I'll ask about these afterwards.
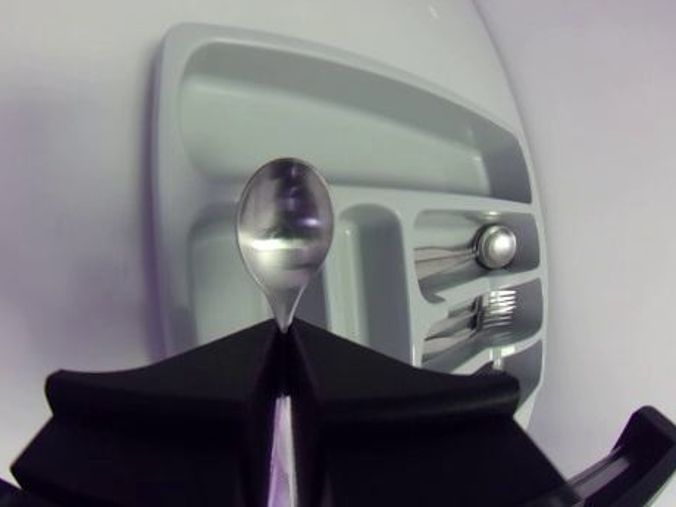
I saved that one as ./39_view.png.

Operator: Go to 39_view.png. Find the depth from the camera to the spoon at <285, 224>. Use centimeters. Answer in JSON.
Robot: {"estimate_cm": 9.1}
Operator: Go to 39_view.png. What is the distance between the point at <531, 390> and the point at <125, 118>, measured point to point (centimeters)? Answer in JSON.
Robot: {"estimate_cm": 41.6}
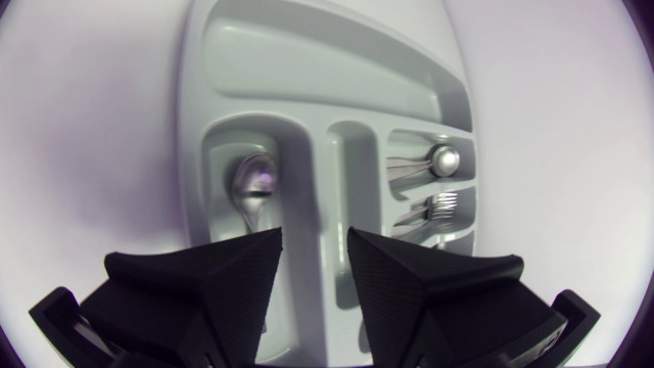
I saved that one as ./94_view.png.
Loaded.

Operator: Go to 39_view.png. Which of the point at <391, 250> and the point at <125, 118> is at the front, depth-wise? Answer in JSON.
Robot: {"estimate": "point at <125, 118>"}
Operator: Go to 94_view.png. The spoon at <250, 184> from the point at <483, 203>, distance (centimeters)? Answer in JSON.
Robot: {"estimate_cm": 60.5}
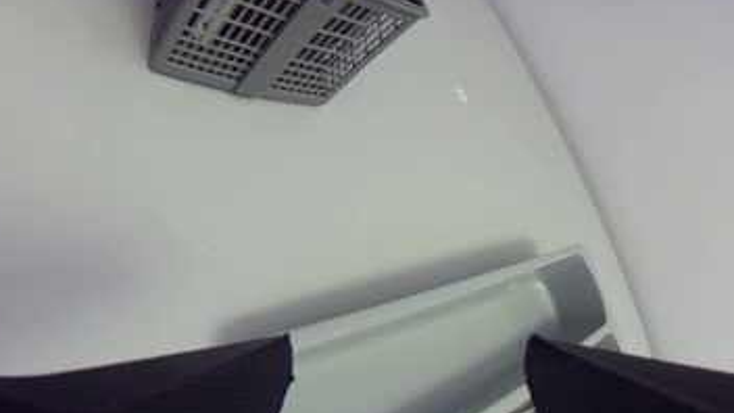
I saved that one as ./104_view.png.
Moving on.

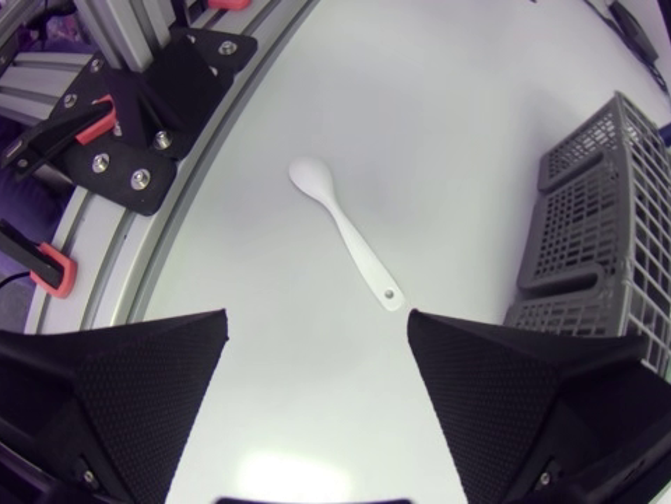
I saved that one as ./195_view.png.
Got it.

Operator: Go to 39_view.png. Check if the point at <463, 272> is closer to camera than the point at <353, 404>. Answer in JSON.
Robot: {"estimate": false}
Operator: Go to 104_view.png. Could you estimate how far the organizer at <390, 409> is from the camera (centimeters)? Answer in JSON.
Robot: {"estimate_cm": 28.3}
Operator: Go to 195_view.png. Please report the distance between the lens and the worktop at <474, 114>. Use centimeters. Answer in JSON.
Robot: {"estimate_cm": 26.6}
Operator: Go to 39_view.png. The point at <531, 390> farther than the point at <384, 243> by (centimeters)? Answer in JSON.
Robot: {"estimate_cm": 11.2}
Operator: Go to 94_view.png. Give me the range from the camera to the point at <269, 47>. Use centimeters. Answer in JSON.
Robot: {"estimate_cm": 15.1}
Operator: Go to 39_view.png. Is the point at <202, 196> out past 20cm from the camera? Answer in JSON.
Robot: {"estimate": false}
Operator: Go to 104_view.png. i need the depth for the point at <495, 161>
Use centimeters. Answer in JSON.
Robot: {"estimate_cm": 51.9}
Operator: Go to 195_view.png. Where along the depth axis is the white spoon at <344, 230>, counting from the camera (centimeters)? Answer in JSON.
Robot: {"estimate_cm": 22.5}
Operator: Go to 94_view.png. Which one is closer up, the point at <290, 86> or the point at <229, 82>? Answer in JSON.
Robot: {"estimate": "point at <229, 82>"}
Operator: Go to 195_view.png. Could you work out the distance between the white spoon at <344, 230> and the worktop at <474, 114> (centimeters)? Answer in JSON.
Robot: {"estimate_cm": 17.8}
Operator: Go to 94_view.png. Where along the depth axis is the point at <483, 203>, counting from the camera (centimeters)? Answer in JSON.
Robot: {"estimate_cm": 49.6}
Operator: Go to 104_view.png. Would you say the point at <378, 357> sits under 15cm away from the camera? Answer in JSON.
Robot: {"estimate": false}
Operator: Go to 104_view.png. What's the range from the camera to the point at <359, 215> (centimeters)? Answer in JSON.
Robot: {"estimate_cm": 34.6}
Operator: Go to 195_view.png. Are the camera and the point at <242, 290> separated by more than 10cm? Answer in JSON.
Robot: {"estimate": true}
